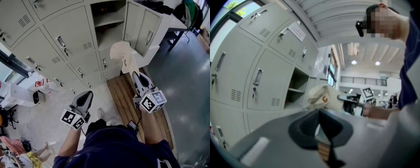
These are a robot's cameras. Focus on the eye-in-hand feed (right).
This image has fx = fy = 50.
depth reading for the surface at (342,84): 5708 mm
the surface at (326,61) depth (from camera): 2245 mm
distance from camera to the surface at (287,54): 407 mm
nearer item, the surface at (330,52) vs the surface at (271,56): The surface at (271,56)
which nearer the surface at (359,94) or the bag at (322,96): The surface at (359,94)
camera depth of the surface at (314,90): 336 mm
